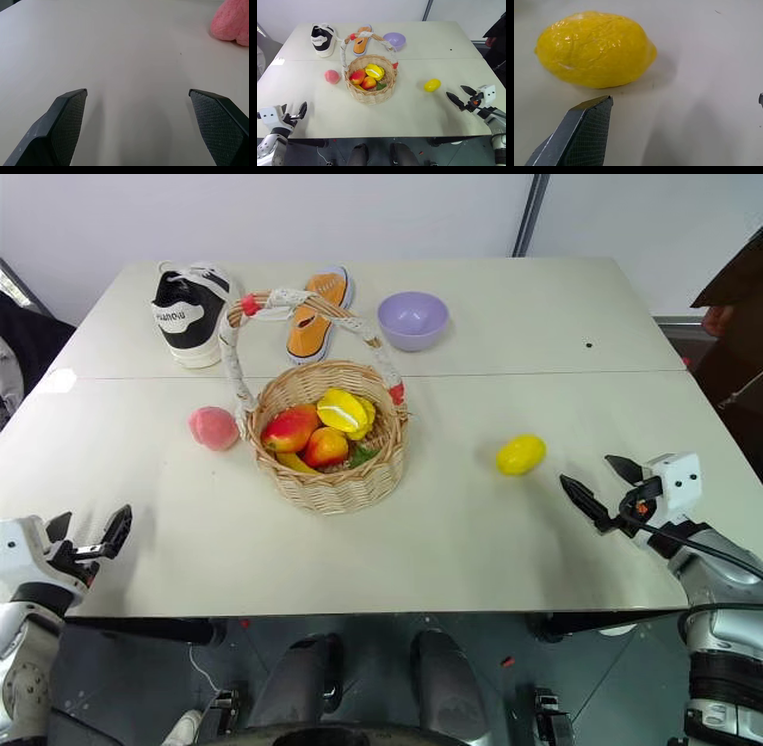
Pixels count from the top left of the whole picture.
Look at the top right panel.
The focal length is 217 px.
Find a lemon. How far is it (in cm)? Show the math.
Location: (596, 49)
Endpoints: (537, 41), (655, 59)
Size in pixels = √((655 − 537)² + (59 − 41)²) = 119 px
True size ≈ 7.8 cm
Depth = focal length × true size ÷ size in pixels = 217 × 7.8 ÷ 119 = 14.2 cm
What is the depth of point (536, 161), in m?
0.06
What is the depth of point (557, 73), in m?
0.14
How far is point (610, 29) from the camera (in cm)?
13.4
